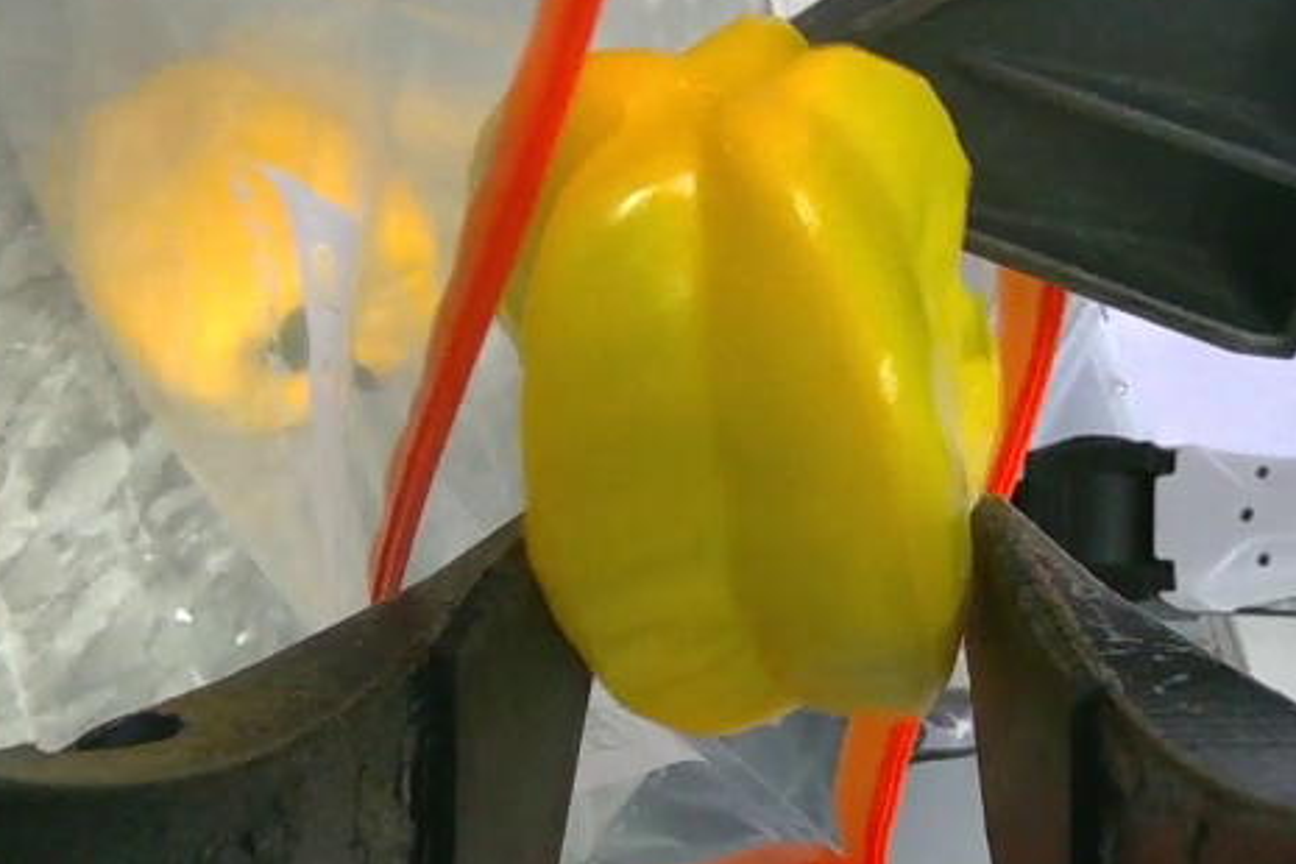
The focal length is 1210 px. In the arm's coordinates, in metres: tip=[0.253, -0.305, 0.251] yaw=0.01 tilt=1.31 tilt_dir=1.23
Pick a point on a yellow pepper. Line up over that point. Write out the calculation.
Yellow pepper: at (745, 310)
Spot straight below the gripper: (29, 580)
Offset right in the picture ~ -0.043 m (measured in the arm's xy plane; from this camera angle, the point appears right of the landing spot)
Offset up in the picture ~ 0.008 m
Picture right, in the arm's axes = (cos(yaw), sin(yaw)) = (cos(0.01), sin(0.01)) = (1.000, 0.010)
Picture up, in the arm's axes = (-sin(yaw), cos(yaw)) = (-0.010, 1.000)
Move = offset right * picture right + offset up * picture up = -0.043 * (1.000, 0.010) + 0.008 * (-0.010, 1.000) = (-0.043, 0.008) m
Target = tip + move = (0.253, -0.305) + (-0.043, 0.008) = (0.210, -0.297) m
Length of the move = sqrt((-0.043)**2 + 0.008**2) = 0.044 m
Lined up to begin with (within 0.02 m)? 0.044 >= 0.02, so no
